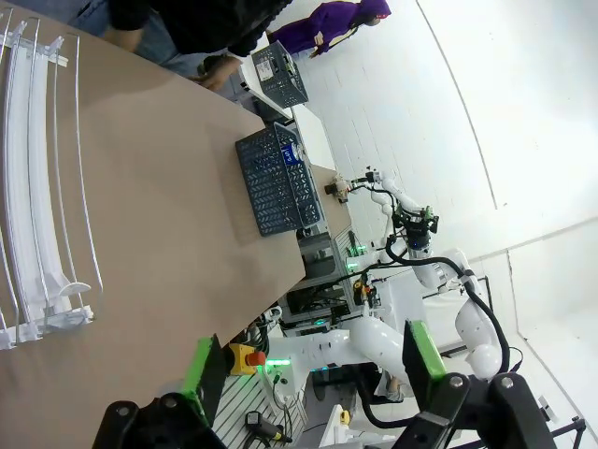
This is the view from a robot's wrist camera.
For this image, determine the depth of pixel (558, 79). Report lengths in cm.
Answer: 338.9 cm
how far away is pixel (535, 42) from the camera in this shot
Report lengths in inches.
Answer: 133.8 in
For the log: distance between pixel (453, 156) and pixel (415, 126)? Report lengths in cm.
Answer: 65.0 cm
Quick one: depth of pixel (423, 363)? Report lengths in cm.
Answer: 10.9 cm
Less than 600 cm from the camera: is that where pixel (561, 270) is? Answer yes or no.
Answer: yes
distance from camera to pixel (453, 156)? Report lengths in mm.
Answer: 4096 mm
